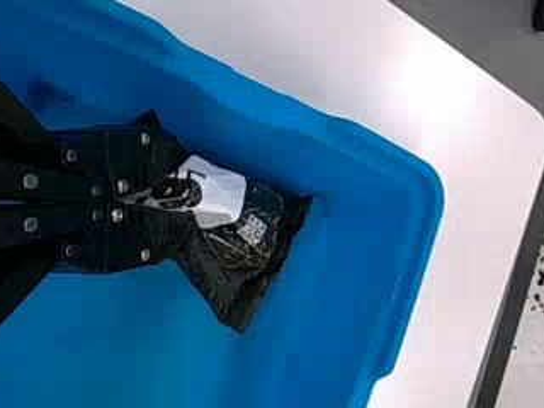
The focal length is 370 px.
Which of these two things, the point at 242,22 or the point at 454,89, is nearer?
the point at 242,22

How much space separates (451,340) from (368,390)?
0.514 ft

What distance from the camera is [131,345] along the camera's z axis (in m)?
0.236

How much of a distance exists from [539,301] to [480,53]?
108.9 centimetres

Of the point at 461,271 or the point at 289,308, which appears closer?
the point at 289,308

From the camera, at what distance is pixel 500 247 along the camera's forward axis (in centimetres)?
32.5

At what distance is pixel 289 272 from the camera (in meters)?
0.260

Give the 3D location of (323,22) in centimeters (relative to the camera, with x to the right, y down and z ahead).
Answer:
(3.7, -12.9, 25.8)

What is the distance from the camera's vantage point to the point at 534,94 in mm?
1343

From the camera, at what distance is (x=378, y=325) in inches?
7.97

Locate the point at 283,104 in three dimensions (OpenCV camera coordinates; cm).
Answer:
(0.6, -4.7, 17.6)

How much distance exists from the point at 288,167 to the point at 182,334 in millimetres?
128

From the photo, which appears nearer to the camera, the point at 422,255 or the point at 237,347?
the point at 422,255

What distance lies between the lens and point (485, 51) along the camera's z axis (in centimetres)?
123.0

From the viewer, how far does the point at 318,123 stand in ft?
0.590

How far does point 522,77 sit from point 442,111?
4.480 feet

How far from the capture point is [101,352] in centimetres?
23.2
